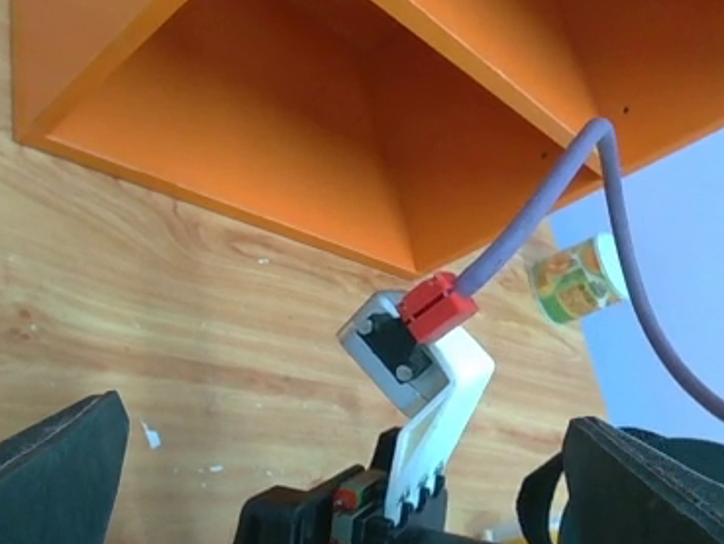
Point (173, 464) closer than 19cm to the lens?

no

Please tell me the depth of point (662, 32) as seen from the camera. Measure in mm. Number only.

535

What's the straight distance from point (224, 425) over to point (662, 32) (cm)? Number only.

39.1

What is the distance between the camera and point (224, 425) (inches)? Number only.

16.3

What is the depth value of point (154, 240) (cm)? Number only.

43.4

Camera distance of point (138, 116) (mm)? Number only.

449

